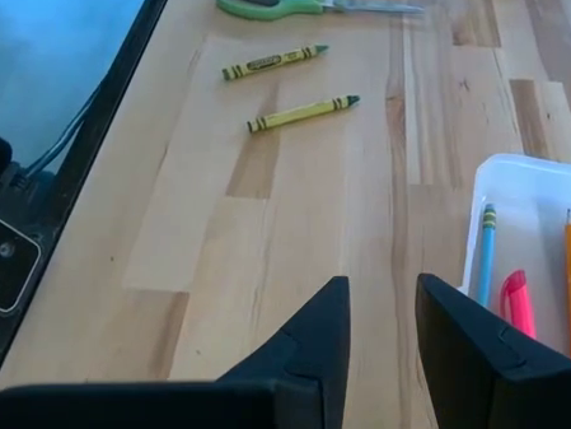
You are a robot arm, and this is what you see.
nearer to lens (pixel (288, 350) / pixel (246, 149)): pixel (288, 350)
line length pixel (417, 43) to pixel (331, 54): 8 centimetres
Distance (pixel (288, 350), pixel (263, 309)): 18 centimetres
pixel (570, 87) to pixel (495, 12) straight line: 11 centimetres
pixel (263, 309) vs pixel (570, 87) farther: pixel (570, 87)
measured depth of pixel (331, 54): 35 centimetres
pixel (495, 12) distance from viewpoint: 37 centimetres
